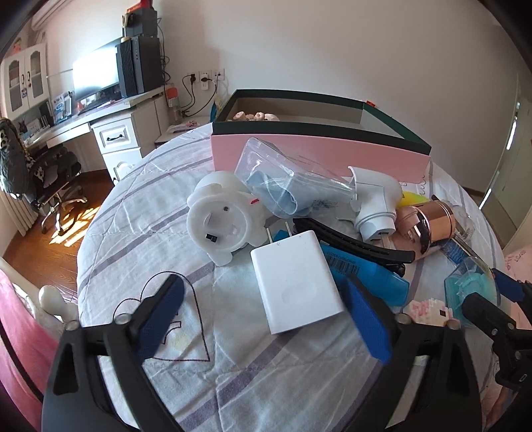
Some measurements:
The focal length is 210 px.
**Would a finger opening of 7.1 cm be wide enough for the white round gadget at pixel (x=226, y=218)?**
yes

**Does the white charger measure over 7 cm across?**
no

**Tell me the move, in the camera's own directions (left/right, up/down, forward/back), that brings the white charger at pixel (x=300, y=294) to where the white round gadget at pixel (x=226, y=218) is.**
left: 3.9 cm, then up: 3.7 cm, then forward: 2.3 cm

